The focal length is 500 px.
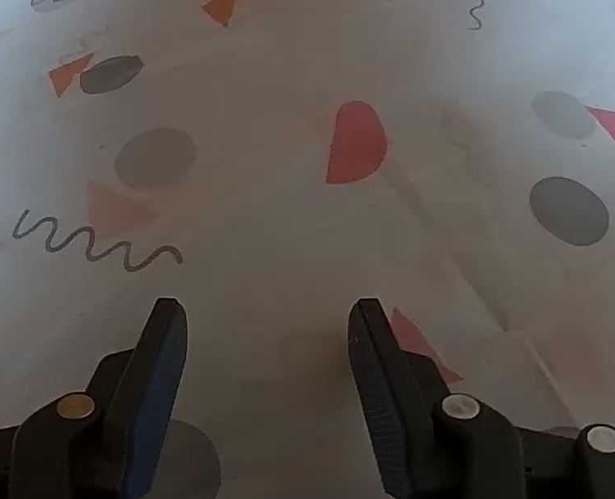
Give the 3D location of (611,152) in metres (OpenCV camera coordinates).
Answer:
(0.122, -0.034, 0.170)

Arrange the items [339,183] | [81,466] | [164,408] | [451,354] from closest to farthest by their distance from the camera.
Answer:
[81,466], [164,408], [451,354], [339,183]

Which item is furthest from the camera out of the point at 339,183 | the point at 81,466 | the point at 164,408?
the point at 339,183

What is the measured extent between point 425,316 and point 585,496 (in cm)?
7.8

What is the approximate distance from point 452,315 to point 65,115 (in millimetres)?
168

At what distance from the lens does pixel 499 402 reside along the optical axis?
12.1 centimetres

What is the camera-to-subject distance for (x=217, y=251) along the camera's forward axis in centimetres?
14.9

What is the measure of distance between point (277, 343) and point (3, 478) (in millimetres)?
81

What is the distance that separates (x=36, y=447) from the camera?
0.214 feet

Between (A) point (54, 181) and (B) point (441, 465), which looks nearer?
(B) point (441, 465)

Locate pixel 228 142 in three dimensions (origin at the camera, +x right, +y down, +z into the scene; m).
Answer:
(-0.028, -0.038, 0.174)

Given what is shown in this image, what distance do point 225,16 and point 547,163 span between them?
0.161 m

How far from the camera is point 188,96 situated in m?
0.189

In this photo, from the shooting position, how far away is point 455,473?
72 mm

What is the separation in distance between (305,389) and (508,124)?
4.90 inches

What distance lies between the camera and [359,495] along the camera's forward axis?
0.110m

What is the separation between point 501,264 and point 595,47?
14.9 centimetres

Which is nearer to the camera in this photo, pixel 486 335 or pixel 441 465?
pixel 441 465

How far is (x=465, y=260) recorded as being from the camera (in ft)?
0.480

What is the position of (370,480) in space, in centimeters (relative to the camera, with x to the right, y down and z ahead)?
(1.6, 5.7, 11.2)

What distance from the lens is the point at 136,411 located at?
3.08 inches

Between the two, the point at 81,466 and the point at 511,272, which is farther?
the point at 511,272

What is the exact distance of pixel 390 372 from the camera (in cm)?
9.3
